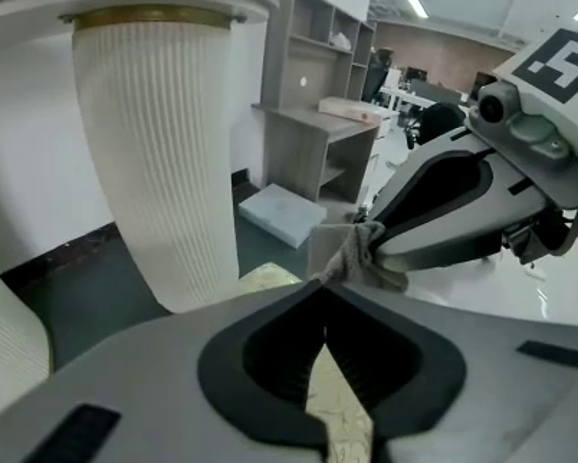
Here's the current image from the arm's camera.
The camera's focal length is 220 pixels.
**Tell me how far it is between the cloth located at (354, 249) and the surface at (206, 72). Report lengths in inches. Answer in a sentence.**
In the real scene, the cloth located at (354, 249) and the surface at (206, 72) are separated by 13.6 inches, point to point.

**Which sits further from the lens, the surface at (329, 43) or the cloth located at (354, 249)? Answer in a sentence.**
Of the pair the cloth located at (354, 249) and the surface at (329, 43), the one farther out is the surface at (329, 43).

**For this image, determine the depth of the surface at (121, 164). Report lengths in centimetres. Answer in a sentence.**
From the viewpoint of this photo, the surface at (121, 164) is 30.5 centimetres away.

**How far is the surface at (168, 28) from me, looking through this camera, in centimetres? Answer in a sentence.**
The surface at (168, 28) has a depth from the camera of 18.9 centimetres.

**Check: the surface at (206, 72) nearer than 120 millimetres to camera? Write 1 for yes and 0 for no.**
0

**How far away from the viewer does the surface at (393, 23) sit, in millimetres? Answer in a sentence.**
The range from the camera to the surface at (393, 23) is 3576 millimetres.

